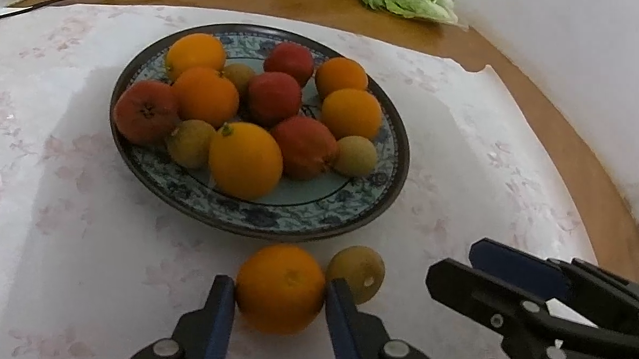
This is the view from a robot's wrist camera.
The real-world width of the round orange fruit is close to 0.032 meters.
